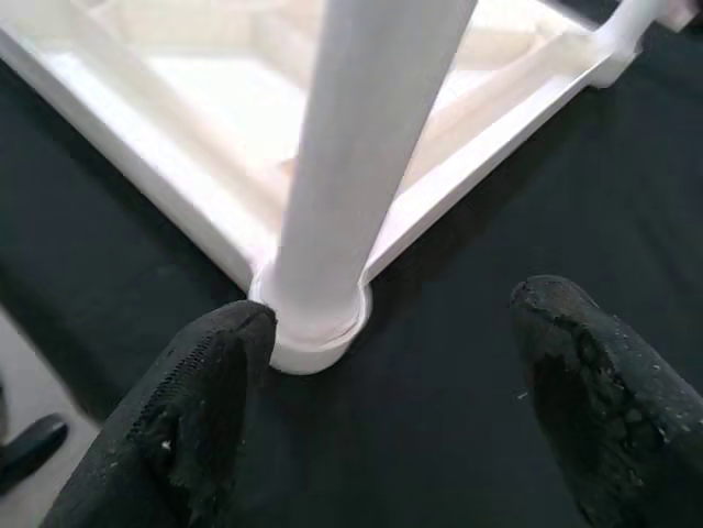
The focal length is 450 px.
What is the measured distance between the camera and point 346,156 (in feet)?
0.39

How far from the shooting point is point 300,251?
15.1cm

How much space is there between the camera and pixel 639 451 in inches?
2.38

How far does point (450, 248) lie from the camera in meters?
0.28

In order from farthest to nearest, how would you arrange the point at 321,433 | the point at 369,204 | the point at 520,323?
the point at 321,433, the point at 369,204, the point at 520,323

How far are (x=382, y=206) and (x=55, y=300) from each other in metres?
0.16

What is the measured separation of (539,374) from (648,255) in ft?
1.08

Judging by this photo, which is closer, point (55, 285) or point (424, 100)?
point (424, 100)

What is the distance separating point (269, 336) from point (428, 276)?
0.17 meters

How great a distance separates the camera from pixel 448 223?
0.29 metres

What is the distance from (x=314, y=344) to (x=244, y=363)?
0.11 metres

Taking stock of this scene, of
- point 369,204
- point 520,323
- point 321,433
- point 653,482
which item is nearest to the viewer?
point 653,482

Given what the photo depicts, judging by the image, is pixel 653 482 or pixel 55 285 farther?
pixel 55 285

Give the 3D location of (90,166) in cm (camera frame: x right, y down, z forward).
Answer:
(-13.6, -4.7, 23.1)

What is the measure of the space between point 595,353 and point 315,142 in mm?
84

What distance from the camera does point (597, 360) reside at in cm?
6.7

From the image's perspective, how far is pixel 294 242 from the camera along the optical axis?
5.89 inches

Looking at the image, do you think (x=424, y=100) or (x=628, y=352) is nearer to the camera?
(x=628, y=352)

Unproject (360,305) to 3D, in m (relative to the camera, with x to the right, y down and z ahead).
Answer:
(0.004, 0.021, 0.195)

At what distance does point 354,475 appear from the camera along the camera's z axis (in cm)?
19.1

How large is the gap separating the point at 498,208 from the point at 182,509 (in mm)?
294

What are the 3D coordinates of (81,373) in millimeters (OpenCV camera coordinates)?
(-117, 51, 193)

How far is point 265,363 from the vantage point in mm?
94
